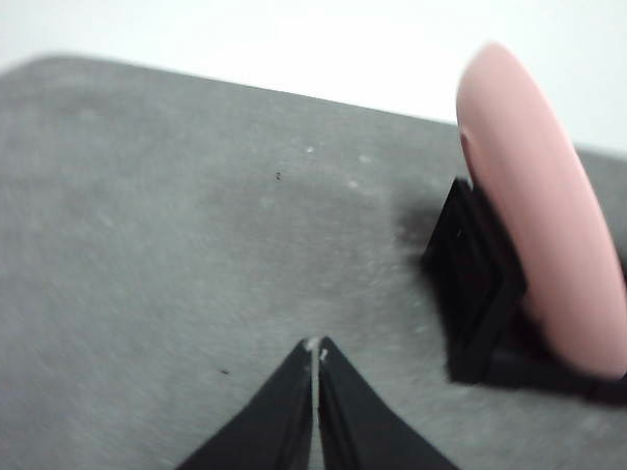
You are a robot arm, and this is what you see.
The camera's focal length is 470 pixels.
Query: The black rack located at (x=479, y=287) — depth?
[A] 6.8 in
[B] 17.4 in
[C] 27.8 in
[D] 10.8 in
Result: D
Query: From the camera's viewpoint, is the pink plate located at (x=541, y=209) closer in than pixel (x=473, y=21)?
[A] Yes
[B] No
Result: A
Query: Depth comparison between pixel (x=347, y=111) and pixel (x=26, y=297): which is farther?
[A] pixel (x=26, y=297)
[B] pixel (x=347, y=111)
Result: B
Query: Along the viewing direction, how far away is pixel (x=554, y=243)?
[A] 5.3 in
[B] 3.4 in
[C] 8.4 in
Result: C
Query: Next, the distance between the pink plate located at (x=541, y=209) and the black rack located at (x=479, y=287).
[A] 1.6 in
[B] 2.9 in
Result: B
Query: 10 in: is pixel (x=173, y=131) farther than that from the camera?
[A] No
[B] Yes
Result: B
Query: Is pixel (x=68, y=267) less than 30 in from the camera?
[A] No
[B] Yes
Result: B
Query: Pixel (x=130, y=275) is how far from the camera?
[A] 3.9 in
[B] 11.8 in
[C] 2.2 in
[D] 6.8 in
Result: B
